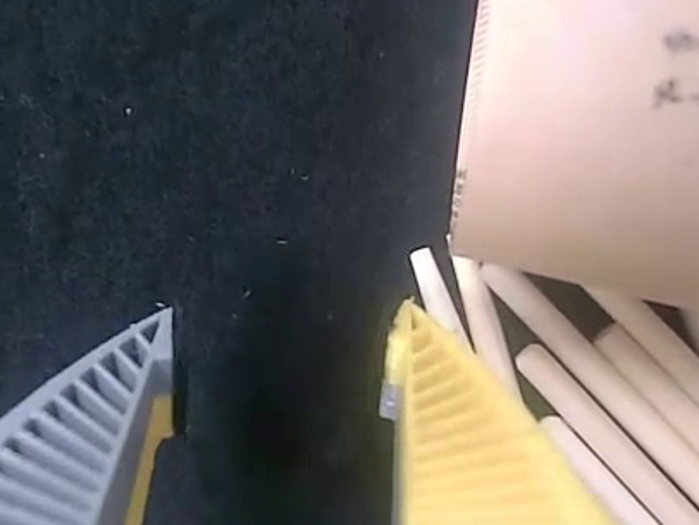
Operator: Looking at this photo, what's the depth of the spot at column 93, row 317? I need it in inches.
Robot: 5.8 in
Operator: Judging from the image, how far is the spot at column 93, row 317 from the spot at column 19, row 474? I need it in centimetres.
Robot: 6.0 cm
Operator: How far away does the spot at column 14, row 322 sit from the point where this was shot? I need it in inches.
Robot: 5.8 in
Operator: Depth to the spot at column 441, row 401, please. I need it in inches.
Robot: 4.3 in
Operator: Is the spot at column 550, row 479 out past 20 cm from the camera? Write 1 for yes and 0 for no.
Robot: 0
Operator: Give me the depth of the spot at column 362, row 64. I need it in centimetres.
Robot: 15.3 cm
